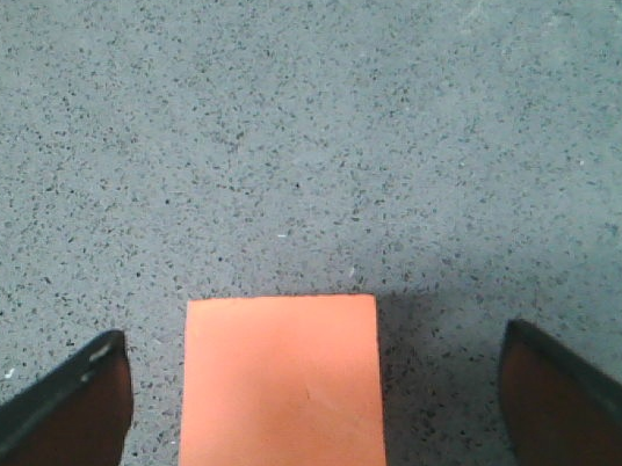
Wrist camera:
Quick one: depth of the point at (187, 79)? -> about 291 millimeters
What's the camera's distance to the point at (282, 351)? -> about 175 millimeters
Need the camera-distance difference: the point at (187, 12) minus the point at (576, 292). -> about 64 millimeters
